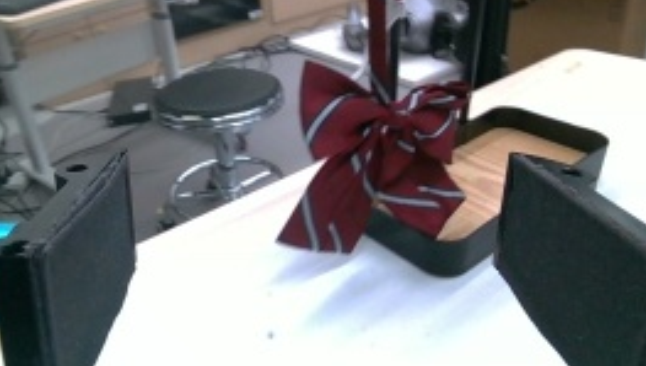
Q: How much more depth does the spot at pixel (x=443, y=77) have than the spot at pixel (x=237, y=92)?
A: 1.07 m
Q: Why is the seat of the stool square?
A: It isn't square; it's round.
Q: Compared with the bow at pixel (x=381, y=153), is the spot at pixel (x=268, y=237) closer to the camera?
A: nope
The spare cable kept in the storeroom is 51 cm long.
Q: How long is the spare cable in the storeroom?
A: 51 cm
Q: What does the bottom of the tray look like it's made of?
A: Wood, or something wood-like.
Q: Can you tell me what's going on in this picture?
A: A striped bow hangs in front of a dark-rimmed tray on a white table, seen between two black gripper fingers, with a round stool in the background.
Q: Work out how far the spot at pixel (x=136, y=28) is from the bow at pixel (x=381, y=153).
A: 1.75 m
